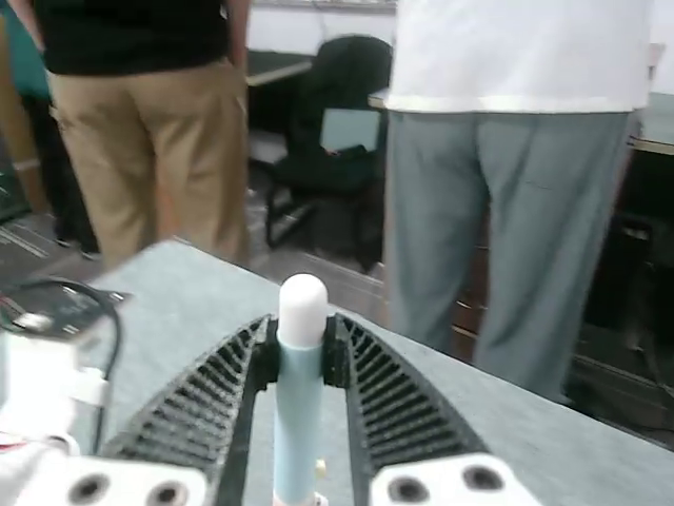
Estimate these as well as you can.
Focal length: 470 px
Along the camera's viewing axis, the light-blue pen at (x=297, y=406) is 137 mm out.
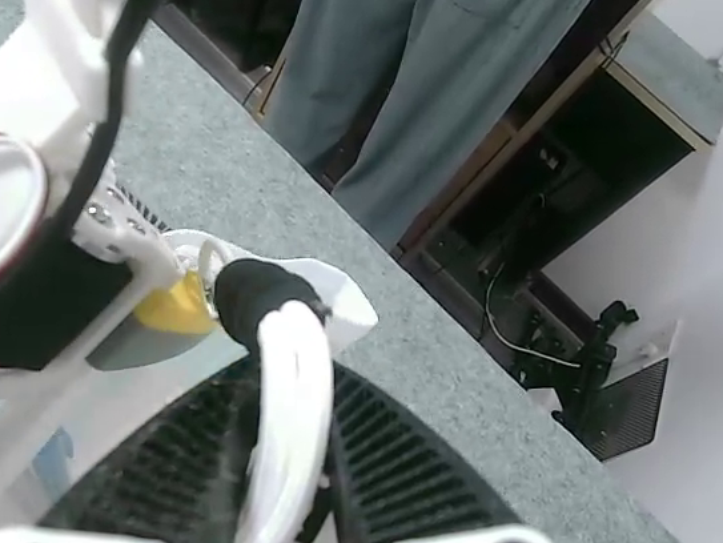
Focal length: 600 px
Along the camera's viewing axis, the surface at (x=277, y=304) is 127 mm out.
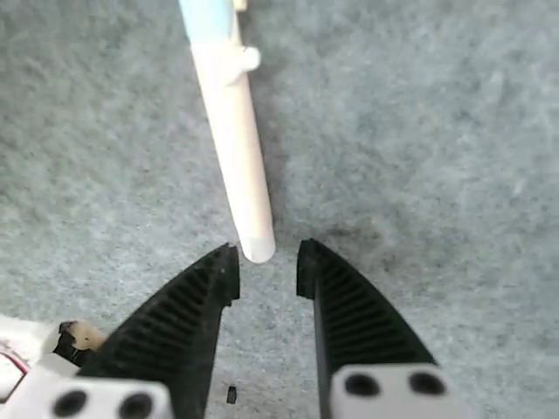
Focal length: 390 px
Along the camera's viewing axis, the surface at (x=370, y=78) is 100 mm out.
